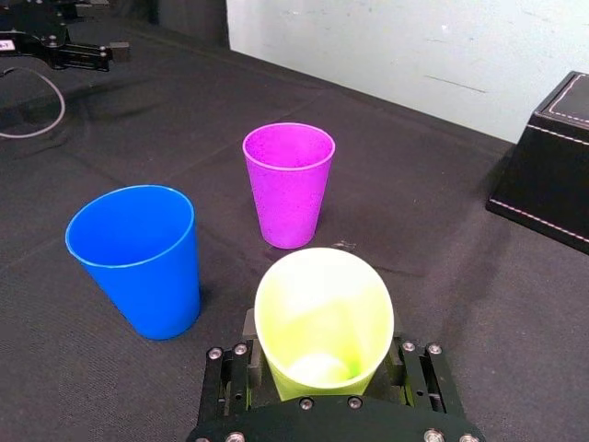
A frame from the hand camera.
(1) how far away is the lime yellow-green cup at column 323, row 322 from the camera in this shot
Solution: 190 mm
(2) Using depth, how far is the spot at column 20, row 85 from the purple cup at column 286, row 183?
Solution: 498 mm
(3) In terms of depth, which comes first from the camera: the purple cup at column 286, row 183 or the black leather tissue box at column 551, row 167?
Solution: the purple cup
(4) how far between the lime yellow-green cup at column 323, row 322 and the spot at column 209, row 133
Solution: 304 mm
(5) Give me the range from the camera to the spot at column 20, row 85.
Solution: 504 mm
